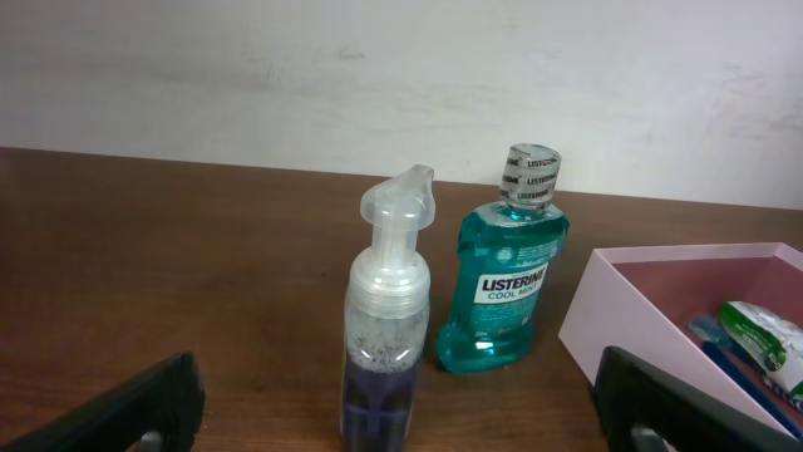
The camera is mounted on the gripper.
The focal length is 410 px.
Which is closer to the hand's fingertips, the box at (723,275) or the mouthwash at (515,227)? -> It would be the mouthwash.
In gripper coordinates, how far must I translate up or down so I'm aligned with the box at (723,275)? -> The gripper should go 12.3 cm down.
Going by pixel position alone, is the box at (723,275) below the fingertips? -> No.
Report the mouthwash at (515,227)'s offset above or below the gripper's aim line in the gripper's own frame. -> You'd move 3.8 cm down.
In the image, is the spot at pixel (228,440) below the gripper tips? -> Yes.
